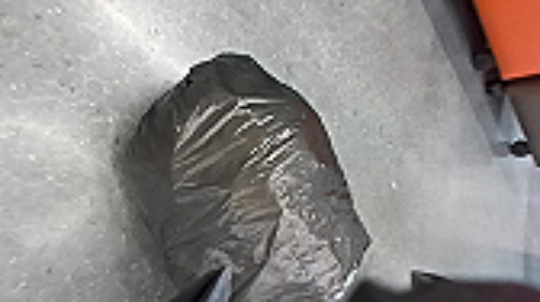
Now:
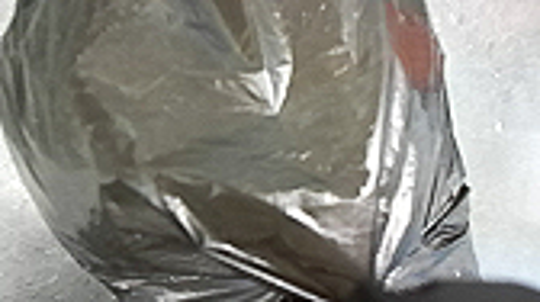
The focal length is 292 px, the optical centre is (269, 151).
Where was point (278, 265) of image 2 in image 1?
out of view
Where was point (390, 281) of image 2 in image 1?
out of view
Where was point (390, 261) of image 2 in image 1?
out of view
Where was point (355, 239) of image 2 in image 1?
out of view
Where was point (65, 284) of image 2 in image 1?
out of view
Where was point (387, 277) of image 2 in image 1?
out of view
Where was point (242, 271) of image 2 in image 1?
out of view
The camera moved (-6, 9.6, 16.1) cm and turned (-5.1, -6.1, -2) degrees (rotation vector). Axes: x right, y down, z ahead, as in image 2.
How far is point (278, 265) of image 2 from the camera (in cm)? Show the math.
Match in image 1: out of view, so can't triangulate
Depth by eye ≈ 12.4 cm
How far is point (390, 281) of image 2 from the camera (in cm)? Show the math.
Match in image 1: out of view, so can't triangulate
Depth by eye ≈ 12.8 cm
